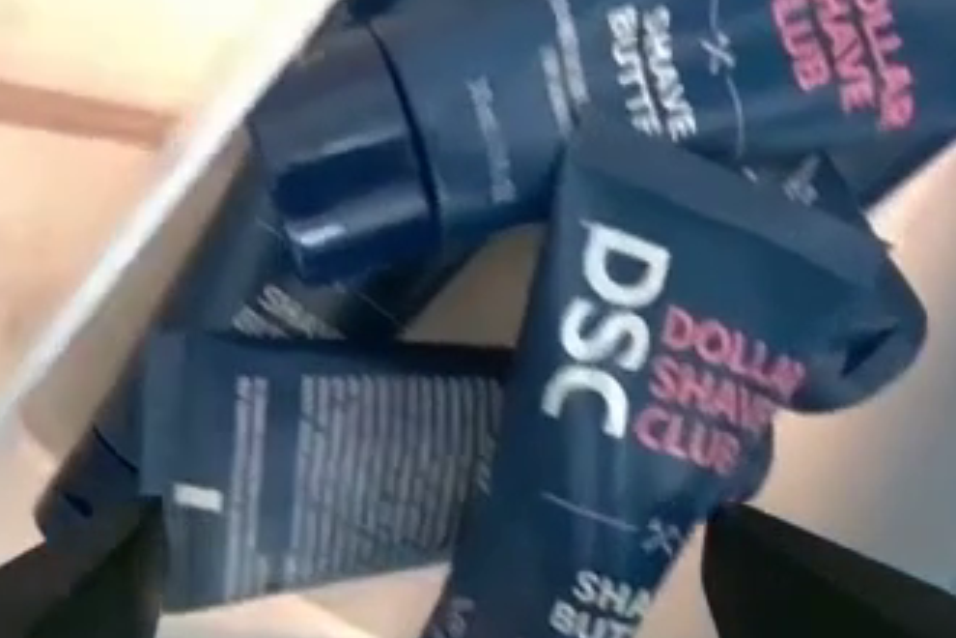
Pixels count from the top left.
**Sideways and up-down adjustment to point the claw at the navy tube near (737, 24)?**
35 millimeters to the right, then 56 millimeters up

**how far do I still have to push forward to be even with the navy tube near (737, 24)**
21 millimeters

